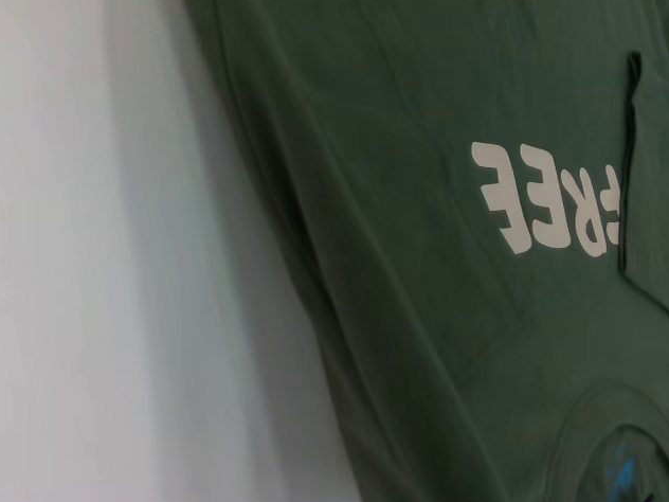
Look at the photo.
Tell which is farther away: the point at 115,240 or the point at 608,430.
point at 608,430
Depth comparison between the point at 271,172 and the point at 451,163: which is farther?
point at 451,163
How far does the camera sit from the point at 331,435? Give it in inches.
8.2
